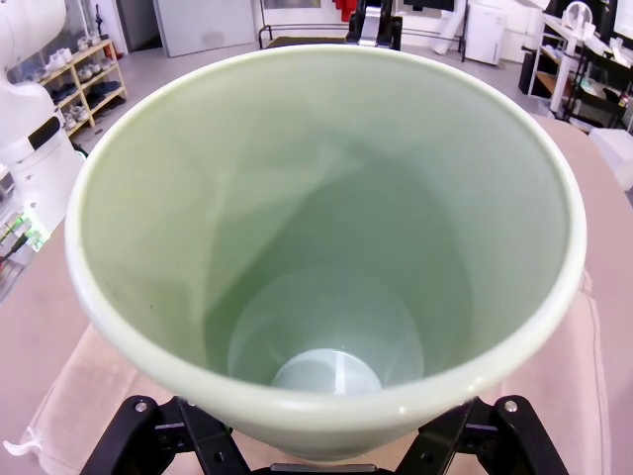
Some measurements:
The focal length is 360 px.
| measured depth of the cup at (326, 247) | 14.1 centimeters |
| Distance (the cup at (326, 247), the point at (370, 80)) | 6.6 centimeters |
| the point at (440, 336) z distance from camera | 11.9 centimeters |
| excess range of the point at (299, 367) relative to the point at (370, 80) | 6.5 centimeters |
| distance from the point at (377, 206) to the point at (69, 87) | 313.6 centimeters |
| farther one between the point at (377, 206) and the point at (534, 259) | the point at (377, 206) |
